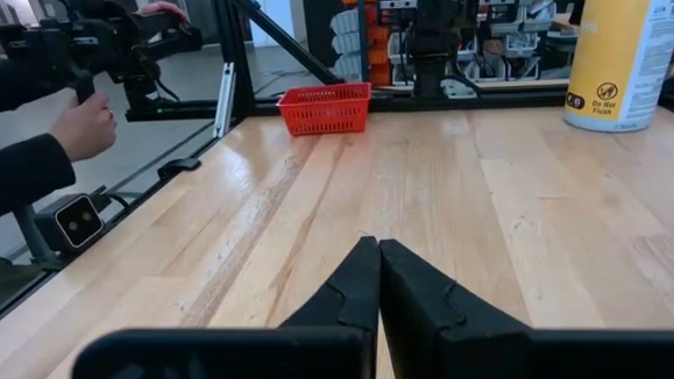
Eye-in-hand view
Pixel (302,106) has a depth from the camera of 61cm.
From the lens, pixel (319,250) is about 36cm away.
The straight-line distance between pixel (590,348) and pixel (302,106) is 60cm.
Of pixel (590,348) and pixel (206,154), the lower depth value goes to pixel (590,348).
